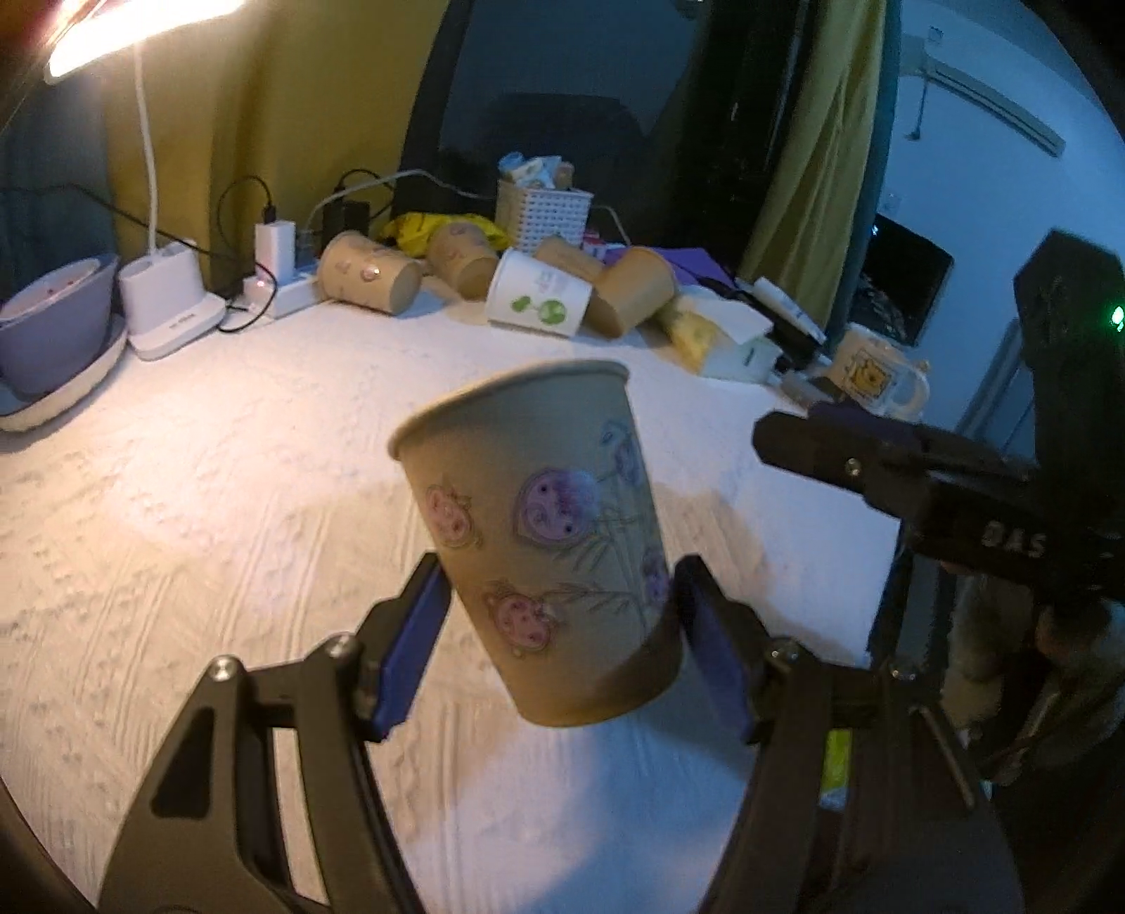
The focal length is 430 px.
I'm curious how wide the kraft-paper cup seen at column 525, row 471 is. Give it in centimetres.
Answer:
Roughly 5.4 centimetres
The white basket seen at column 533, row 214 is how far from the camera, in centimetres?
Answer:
Roughly 45.8 centimetres
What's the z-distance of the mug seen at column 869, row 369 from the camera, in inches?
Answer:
Roughly 15.6 inches
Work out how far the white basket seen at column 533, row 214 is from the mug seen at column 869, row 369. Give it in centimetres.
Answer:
Roughly 43.6 centimetres
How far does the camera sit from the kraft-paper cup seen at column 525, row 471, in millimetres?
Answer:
Roughly 91 millimetres
